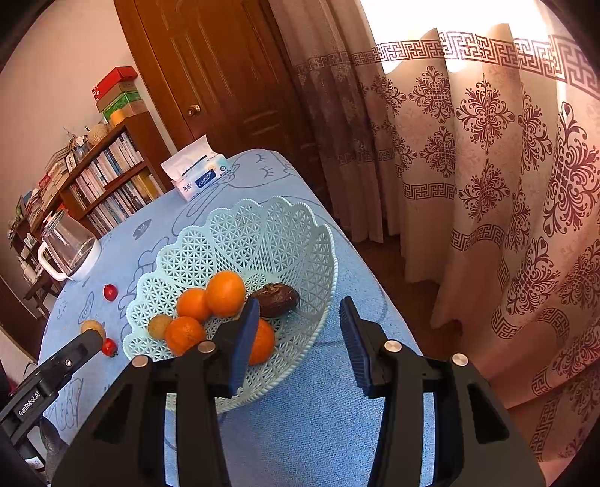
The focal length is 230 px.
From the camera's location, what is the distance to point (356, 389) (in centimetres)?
12.7

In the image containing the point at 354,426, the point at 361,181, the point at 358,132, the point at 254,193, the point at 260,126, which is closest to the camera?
the point at 354,426

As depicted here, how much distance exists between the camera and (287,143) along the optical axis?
1205 mm

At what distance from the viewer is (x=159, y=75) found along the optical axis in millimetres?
833

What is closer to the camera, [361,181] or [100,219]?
[361,181]

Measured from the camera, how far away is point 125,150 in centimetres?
91.8

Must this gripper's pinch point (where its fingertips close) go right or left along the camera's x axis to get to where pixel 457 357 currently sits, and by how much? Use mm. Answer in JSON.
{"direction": "right", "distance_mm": 60}

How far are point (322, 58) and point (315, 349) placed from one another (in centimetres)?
87.5

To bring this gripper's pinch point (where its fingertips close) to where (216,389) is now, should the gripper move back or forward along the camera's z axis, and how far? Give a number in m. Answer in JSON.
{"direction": "back", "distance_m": 0.064}

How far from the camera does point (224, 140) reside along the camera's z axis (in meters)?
1.157

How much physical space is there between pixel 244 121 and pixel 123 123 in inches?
25.90

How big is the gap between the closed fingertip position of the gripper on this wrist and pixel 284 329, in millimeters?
64

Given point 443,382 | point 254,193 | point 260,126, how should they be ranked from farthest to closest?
1. point 260,126
2. point 254,193
3. point 443,382

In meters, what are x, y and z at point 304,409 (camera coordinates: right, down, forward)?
(0.005, 0.111, 0.127)

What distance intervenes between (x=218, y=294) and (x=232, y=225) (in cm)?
9.5

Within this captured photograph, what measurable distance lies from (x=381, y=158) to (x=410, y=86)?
45.8cm

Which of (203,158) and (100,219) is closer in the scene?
(203,158)

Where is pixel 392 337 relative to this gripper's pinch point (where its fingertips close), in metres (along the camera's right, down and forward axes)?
(0.069, 0.032, 0.020)

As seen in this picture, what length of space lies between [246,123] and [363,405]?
129.9 cm

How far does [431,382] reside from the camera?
0.063 m

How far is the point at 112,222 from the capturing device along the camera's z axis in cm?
117.5

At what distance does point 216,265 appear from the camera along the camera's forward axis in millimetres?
256

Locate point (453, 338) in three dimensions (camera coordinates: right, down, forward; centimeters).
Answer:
(55.8, 33.3, 63.7)

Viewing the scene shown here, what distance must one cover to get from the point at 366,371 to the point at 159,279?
0.240 metres

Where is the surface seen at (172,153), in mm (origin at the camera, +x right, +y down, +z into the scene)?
(-736, -541, 1139)

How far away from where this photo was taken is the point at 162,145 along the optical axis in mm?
1063

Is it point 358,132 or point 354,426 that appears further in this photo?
point 358,132
